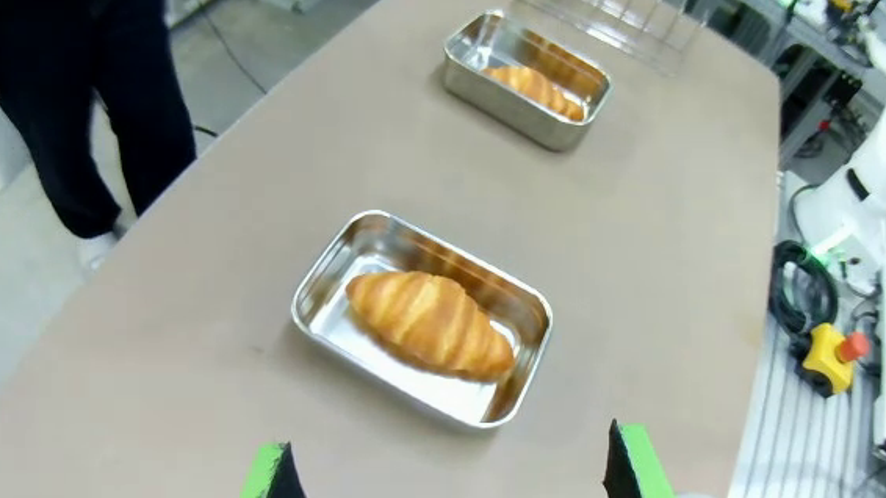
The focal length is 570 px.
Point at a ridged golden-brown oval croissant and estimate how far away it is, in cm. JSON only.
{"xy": [428, 320], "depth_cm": 43.5}
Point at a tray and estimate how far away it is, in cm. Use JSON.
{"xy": [374, 241], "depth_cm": 48.4}
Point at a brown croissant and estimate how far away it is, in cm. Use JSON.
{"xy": [525, 80], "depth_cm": 61.4}
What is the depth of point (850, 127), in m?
2.33
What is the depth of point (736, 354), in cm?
53.9
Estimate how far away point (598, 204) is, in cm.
59.6
